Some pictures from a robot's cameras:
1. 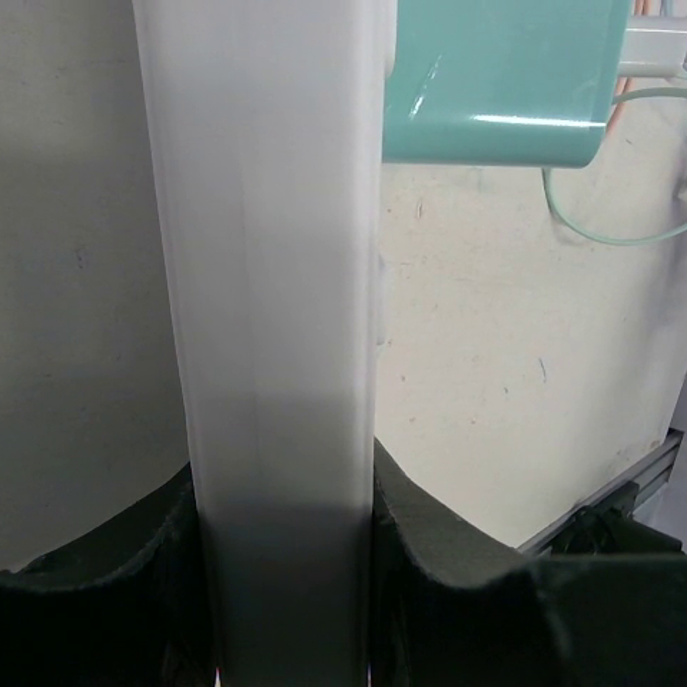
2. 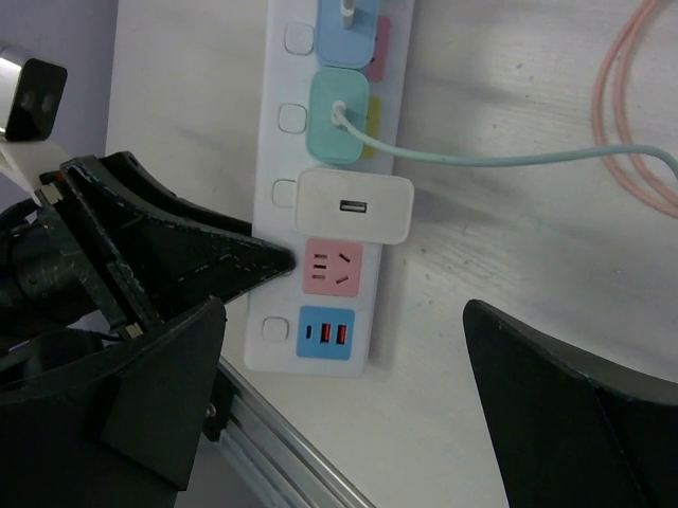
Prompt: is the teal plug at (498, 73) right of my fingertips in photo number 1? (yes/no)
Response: Yes

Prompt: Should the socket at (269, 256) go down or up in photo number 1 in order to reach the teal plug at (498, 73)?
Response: Up

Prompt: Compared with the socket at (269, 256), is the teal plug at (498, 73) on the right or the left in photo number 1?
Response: Right

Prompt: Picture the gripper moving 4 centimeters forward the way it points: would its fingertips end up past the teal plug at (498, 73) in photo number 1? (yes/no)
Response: Yes

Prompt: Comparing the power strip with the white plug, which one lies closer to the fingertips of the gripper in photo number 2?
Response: The white plug

